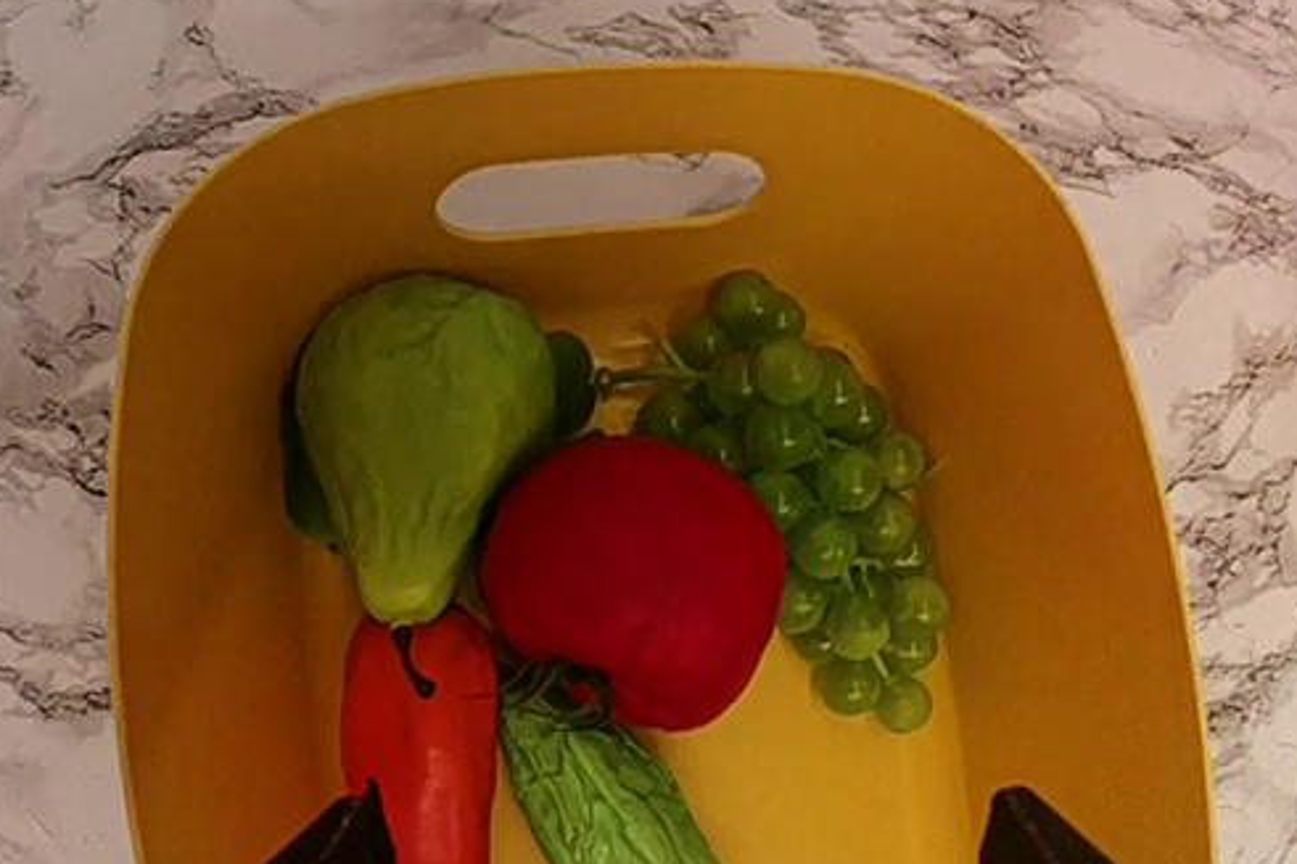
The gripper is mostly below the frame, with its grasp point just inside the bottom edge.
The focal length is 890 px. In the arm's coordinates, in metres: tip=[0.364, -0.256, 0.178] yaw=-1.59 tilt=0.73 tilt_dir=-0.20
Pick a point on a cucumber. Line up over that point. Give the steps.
Cucumber: pixel (608, 815)
Where the gripper would land: (601, 733)
Error right in the picture ≈ 0.001 m
Error up in the picture ≈ -0.021 m
Picture right, in the arm's axes = (cos(yaw), sin(yaw)) = (cos(-1.59), sin(-1.59)) = (-0.019, -1.000)
Picture up, in the arm's axes = (-sin(yaw), cos(yaw)) = (1.000, -0.019)
Move = error right × picture right + error up × picture up = 0.001 × (-0.019, -1.000) + (-0.021) × (1.000, -0.019) = (-0.021, -0.001) m
New position = tip + move = (0.364, -0.256) + (-0.021, -0.001) = (0.343, -0.257) m
Length of the move = √((-0.021)² + (-0.001)²) = 0.021 m
Lined up to begin with (within 0.02 m)? 0.021 ≥ 0.02, so no
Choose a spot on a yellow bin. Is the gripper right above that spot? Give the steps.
Yellow bin: pixel (931, 247)
Where the gripper would land: (601, 733)
Error right in the picture ≈ 0.085 m
Error up in the picture ≈ 0.125 m
Picture right, in the arm's axes = (cos(yaw), sin(yaw)) = (cos(-1.59), sin(-1.59)) = (-0.019, -1.000)
Picture up, in the arm's axes = (-sin(yaw), cos(yaw)) = (1.000, -0.019)
Move = error right × picture right + error up × picture up = 0.085 × (-0.019, -1.000) + 0.125 × (1.000, -0.019) = (0.123, -0.087) m
New position = tip + move = (0.364, -0.256) + (0.123, -0.087) = (0.487, -0.343) m
Length of the move = √(0.123² + (-0.087)²) = 0.151 m
Lined up (within 0.02 m)? 0.151 ≥ 0.02, so no
